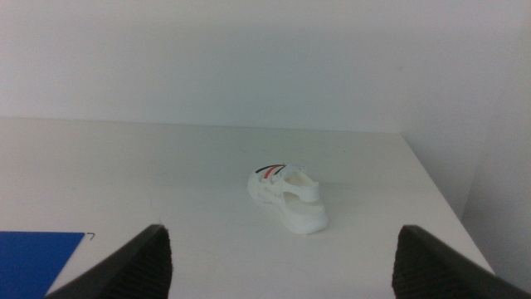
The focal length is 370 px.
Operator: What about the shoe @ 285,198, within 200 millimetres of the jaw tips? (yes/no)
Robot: no
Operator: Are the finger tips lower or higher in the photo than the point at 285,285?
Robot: higher
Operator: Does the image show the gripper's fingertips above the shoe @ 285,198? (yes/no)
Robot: no
